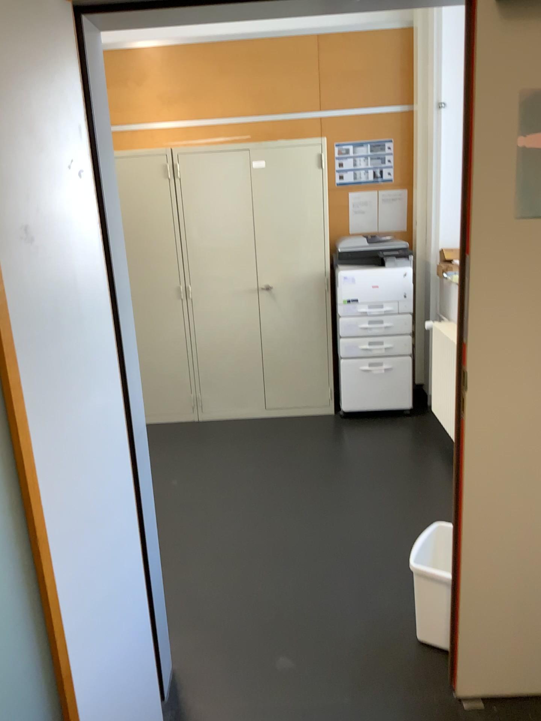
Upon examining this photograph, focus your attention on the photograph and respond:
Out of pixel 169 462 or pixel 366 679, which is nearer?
pixel 366 679

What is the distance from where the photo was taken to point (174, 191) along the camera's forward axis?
4.00 m

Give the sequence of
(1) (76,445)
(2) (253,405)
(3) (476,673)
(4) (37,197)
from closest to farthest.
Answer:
(4) (37,197) → (1) (76,445) → (3) (476,673) → (2) (253,405)

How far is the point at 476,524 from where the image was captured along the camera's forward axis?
171 cm

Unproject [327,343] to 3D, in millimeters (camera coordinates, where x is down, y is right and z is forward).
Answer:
(-63, 404, 4223)

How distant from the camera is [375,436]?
395 centimetres

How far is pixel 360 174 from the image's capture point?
4406 mm

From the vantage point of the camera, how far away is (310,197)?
398cm

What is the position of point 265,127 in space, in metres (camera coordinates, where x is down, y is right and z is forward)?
(-1.63, -0.03, 4.35)

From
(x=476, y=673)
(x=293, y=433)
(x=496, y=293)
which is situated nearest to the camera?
(x=496, y=293)

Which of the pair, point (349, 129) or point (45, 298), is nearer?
point (45, 298)

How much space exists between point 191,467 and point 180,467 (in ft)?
0.23

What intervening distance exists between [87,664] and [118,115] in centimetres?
386

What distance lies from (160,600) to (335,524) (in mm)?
1096

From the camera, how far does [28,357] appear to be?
1.25m

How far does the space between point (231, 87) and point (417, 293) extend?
6.46 ft

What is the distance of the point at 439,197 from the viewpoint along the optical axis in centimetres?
413

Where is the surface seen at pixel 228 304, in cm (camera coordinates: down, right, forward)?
(-34, -29, 418)

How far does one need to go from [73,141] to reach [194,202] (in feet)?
8.86

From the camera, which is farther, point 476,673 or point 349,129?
point 349,129

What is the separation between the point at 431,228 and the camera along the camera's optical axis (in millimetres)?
4180

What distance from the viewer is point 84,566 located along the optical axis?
145 centimetres

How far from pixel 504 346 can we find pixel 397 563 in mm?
1383
